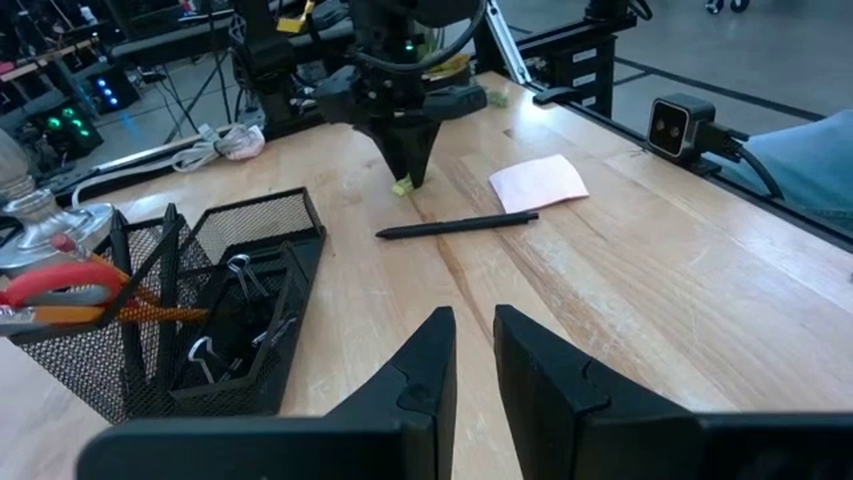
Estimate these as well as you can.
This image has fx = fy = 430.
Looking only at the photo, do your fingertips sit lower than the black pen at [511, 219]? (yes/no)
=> Yes
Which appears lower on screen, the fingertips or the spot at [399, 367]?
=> The spot at [399, 367]
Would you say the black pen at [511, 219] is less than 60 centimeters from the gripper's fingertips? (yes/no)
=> Yes
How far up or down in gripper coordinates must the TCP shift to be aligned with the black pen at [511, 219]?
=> 5.1 centimeters down
